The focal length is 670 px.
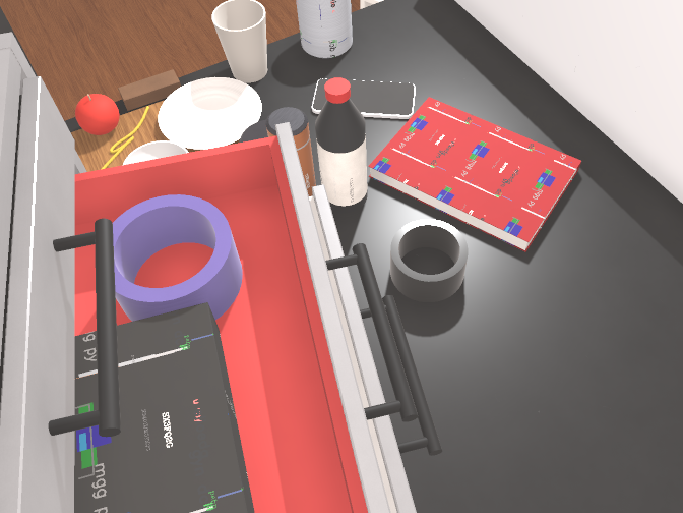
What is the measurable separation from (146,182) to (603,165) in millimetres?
669

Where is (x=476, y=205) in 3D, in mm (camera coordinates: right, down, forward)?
(181, -69, 893)

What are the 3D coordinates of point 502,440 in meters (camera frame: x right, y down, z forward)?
(0.178, 0.203, 0.728)

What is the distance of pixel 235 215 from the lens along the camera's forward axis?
0.58 metres

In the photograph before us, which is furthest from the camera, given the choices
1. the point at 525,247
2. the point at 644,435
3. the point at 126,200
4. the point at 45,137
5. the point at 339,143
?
the point at 525,247

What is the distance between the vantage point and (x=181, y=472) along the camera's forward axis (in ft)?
1.35

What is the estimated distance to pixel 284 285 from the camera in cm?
53.5

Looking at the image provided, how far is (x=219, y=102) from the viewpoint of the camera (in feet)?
3.47

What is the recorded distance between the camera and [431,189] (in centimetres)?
91.2

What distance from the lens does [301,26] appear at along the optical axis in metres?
1.09

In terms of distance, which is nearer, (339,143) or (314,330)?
(314,330)

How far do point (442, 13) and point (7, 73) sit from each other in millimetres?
883

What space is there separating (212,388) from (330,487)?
10.2cm

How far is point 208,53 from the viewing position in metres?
2.62

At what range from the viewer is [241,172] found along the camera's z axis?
0.57 meters

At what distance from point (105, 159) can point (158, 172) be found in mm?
500

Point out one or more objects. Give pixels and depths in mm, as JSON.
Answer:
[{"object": "plate", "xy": [209, 112], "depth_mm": 1047}, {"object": "book", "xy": [476, 172], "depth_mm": 926}]
